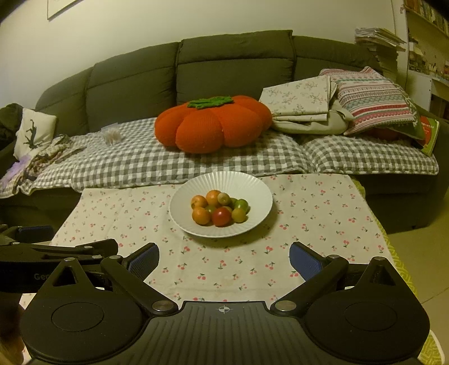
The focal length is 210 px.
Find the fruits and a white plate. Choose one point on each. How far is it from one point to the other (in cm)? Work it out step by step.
Fruits: at (219, 209), depth ≈ 39.1 cm
White plate: at (261, 196), depth ≈ 43.3 cm
Difference across the image ≈ 9.0 cm
Depth difference = 43.3 - 39.1 = 4.2 cm
Straight-line distance = √(difference across the image² + depth difference²) = √(9.0² + 4.2²) = 9.9 cm
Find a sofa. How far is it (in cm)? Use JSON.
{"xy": [233, 64], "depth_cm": 85.3}
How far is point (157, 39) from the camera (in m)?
0.93
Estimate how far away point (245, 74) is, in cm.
85.5
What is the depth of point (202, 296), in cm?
29.5
